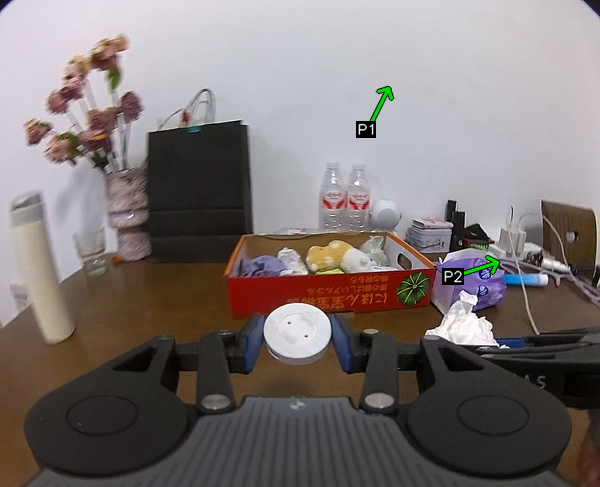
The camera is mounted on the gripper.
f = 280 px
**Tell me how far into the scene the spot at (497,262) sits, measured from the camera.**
Approximately 59.7 cm

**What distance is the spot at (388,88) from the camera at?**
Approximately 64.4 cm

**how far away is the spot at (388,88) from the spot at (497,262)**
Approximately 55.0 cm

